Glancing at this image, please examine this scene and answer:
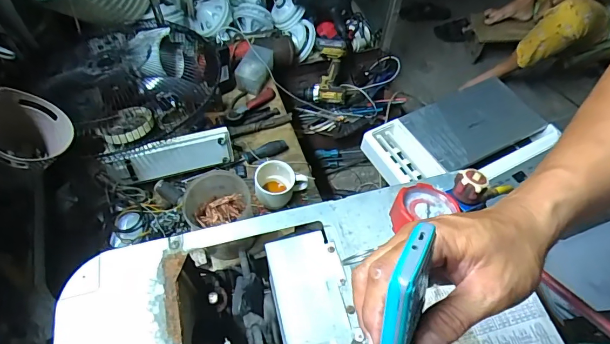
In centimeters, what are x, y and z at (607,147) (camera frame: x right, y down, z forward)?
(22.2, -1.8, 29.5)

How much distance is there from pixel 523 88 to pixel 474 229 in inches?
69.60

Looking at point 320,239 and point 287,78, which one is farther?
point 287,78

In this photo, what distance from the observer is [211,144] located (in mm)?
961

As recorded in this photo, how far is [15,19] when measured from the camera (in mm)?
1031

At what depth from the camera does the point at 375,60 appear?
154.4 centimetres

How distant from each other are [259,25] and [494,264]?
136.0cm

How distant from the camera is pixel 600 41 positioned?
1.564 meters

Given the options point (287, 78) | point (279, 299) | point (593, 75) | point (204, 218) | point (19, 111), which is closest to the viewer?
point (279, 299)

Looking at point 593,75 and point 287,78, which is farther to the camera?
point 593,75

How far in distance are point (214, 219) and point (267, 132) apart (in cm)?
35.5

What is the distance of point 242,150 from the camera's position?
3.609 feet

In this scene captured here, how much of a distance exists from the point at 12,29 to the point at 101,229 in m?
0.604

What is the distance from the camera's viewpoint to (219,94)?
1.092m

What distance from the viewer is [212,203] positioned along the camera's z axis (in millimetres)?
889

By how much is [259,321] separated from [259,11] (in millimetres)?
1200

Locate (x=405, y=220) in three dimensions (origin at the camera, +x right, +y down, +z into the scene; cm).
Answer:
(10.5, 5.1, 42.4)

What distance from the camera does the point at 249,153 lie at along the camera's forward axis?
1067mm

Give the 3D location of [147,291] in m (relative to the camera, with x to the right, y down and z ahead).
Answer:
(-0.175, 0.133, 0.447)

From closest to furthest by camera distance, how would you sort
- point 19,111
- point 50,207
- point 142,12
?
point 19,111, point 50,207, point 142,12

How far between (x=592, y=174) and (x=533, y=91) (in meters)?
1.705

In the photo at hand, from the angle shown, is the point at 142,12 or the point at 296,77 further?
the point at 296,77

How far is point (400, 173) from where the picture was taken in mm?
1091
